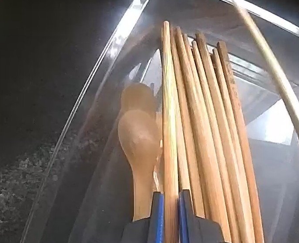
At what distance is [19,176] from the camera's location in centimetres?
18.0

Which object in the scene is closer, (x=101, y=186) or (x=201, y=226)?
(x=201, y=226)

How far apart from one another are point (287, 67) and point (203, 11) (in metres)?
0.09

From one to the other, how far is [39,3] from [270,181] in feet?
0.86

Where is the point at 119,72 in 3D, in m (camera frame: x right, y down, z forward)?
(-0.021, -0.034, 0.183)

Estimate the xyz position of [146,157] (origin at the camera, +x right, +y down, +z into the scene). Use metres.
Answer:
(-0.002, 0.021, 0.160)

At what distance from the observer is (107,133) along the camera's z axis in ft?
0.63

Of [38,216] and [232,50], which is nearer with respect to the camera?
[38,216]

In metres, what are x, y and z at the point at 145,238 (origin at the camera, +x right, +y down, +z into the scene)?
(-0.002, 0.041, 0.089)

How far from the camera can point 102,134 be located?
18.9 centimetres

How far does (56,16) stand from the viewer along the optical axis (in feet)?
0.74

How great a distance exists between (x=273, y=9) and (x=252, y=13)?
3.43 inches

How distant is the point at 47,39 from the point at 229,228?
0.21 m

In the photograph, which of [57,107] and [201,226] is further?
[57,107]

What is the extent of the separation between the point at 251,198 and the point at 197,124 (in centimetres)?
6.6

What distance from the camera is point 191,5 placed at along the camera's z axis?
209mm

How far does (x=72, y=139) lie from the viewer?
147mm

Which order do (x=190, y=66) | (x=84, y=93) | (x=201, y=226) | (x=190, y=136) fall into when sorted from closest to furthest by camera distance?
(x=201, y=226), (x=84, y=93), (x=190, y=136), (x=190, y=66)

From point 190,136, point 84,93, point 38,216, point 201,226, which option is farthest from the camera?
point 190,136

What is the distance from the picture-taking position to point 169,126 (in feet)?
0.50

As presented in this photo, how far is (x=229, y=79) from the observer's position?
20.9 centimetres

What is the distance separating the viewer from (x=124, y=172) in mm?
187

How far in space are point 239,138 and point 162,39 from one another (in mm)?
98
